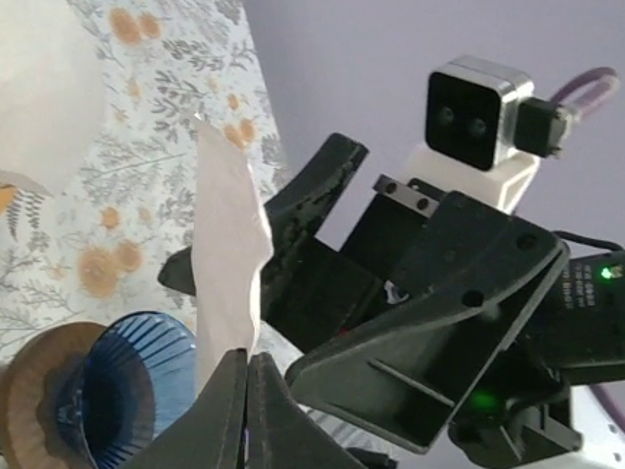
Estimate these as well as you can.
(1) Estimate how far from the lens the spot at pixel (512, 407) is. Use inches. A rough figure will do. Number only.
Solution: 14
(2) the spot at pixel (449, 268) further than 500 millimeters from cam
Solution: no
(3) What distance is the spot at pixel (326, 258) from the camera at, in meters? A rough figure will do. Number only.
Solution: 0.30
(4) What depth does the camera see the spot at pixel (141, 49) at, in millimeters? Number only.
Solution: 649
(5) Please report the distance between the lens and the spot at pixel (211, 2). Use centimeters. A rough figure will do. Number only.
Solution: 78
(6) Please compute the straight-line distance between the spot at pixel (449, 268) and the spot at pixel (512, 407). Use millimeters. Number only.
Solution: 137
